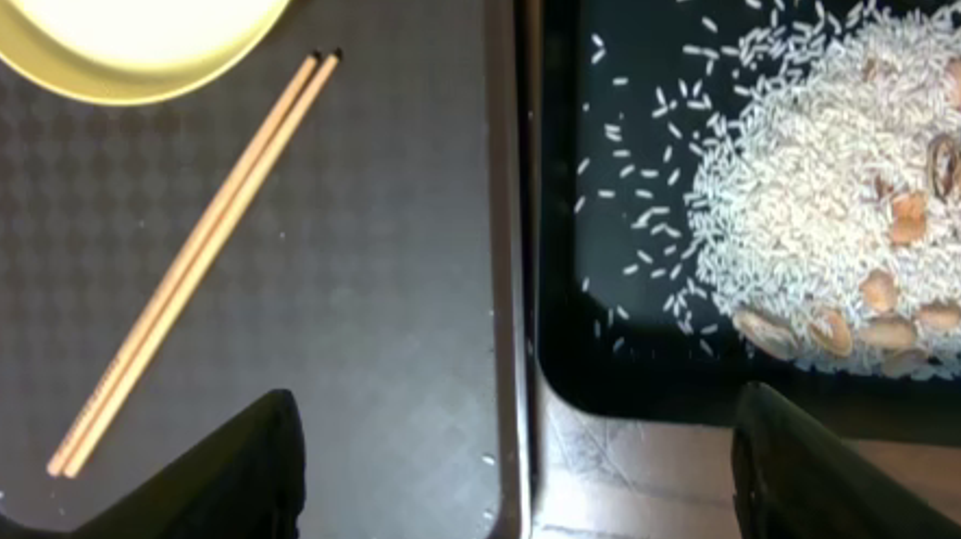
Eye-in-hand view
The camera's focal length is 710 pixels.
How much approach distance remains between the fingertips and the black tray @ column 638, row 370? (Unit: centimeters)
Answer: ~15.5 centimeters
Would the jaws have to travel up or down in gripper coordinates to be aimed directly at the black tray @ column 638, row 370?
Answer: down
